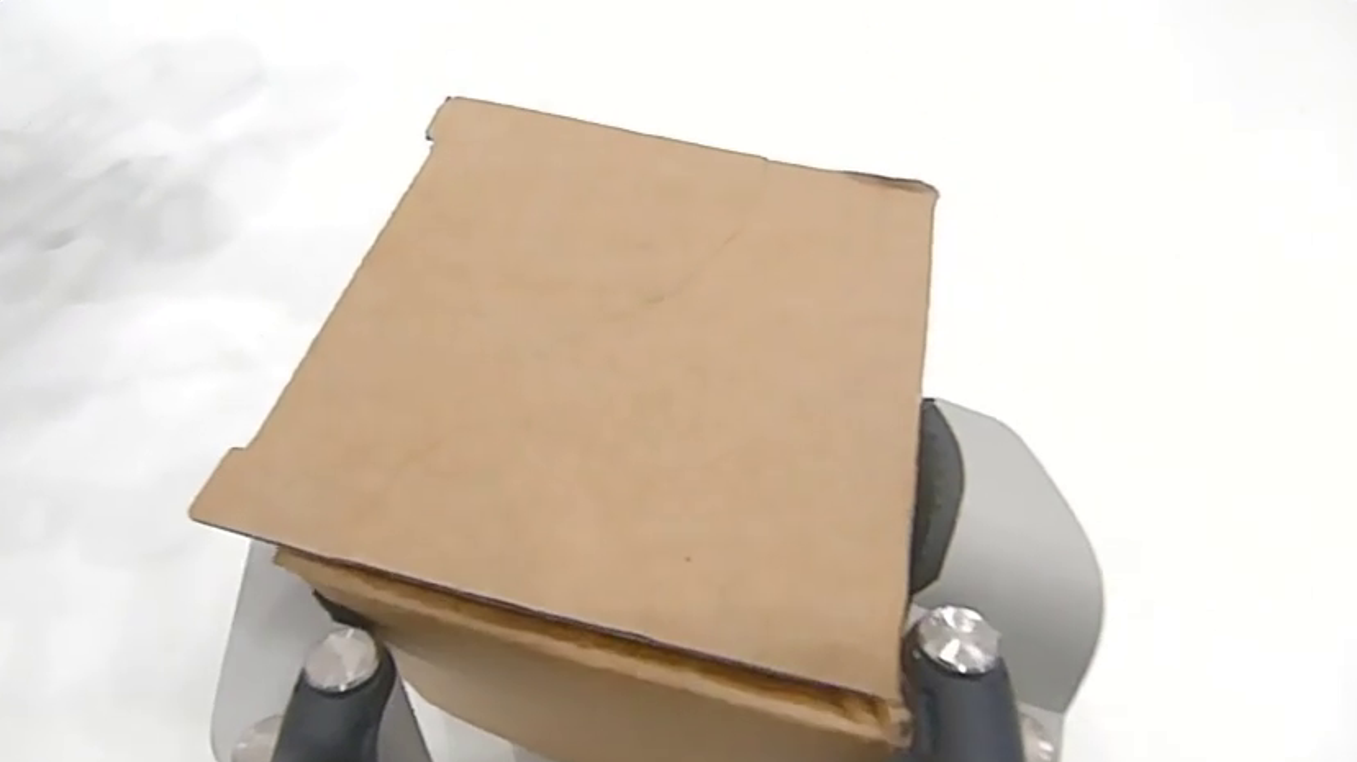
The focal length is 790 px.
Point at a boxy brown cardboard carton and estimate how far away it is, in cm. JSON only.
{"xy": [617, 403], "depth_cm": 9.4}
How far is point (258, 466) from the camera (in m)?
0.091
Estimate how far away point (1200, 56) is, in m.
0.298
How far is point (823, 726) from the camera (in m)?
0.081
